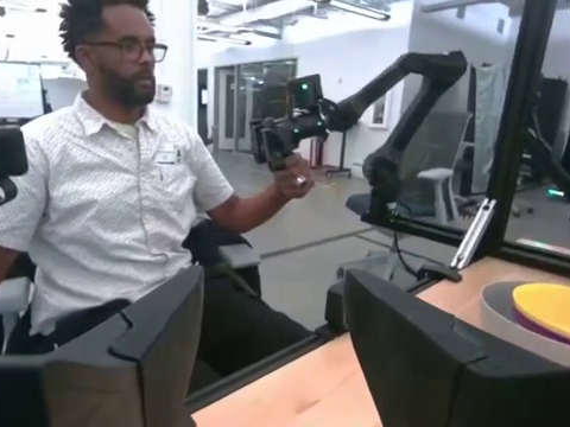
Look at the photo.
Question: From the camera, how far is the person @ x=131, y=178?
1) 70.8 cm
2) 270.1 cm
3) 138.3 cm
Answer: 1)

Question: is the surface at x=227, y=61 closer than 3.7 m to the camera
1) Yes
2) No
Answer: 2)

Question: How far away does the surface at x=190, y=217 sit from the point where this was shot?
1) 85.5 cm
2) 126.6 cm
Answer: 1)

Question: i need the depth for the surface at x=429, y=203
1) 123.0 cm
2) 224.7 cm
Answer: 2)

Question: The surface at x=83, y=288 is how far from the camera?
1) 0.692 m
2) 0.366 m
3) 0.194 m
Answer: 1)

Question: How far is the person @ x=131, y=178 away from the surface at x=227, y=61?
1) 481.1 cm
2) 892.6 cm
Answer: 1)

